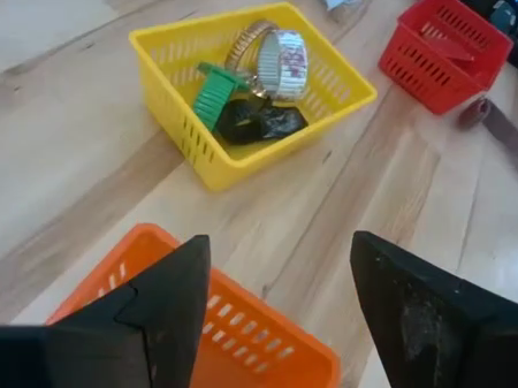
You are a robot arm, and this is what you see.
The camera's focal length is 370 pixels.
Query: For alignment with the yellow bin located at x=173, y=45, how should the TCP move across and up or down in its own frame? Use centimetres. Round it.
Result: 6 left; 6 up
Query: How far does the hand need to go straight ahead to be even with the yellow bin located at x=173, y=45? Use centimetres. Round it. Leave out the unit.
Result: 18
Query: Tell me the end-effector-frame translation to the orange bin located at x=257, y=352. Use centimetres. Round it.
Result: 1 left; 9 down; 5 forward
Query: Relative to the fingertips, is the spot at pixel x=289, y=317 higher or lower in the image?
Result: lower
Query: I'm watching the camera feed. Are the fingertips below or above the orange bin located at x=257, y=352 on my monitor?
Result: above
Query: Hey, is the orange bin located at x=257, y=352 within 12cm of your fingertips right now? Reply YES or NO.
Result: YES
